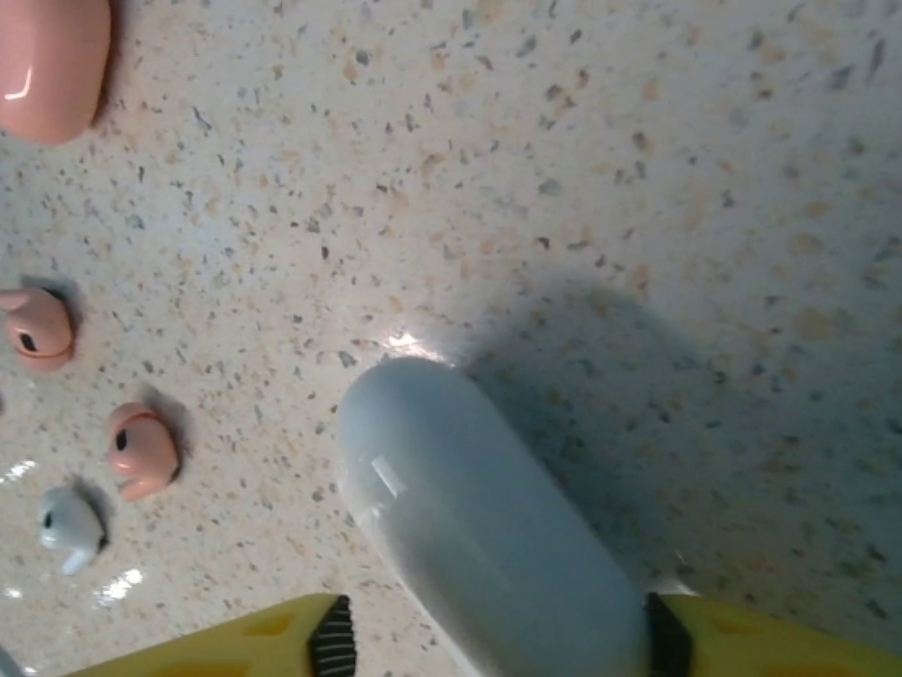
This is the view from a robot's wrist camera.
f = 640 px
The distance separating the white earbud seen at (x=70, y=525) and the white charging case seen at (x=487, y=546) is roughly 16.5 centimetres.
